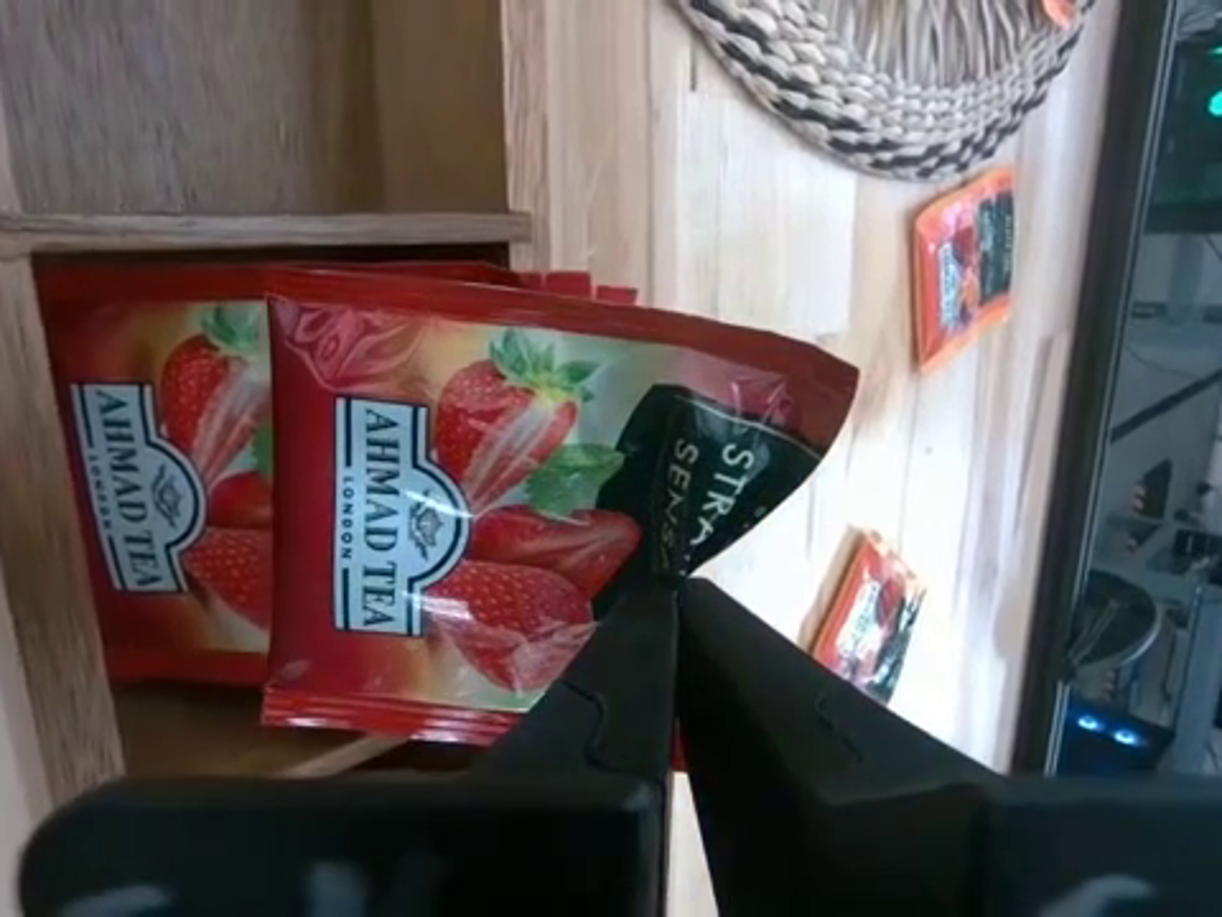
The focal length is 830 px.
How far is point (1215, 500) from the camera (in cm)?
303.1
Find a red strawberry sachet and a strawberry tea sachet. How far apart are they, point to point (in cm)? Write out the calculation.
Red strawberry sachet: at (159, 329), depth: about 10.9 cm
Strawberry tea sachet: at (535, 449), depth: about 11.1 cm
Offset across the image: about 5.2 cm
Depth offset = 11.1 - 10.9 = 0.2 cm
Distance = sqrt(offset across the image^2 + depth offset^2) = sqrt(5.2^2 + 0.2^2) = 5.2 cm
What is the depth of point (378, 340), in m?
0.11
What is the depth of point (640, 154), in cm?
20.5
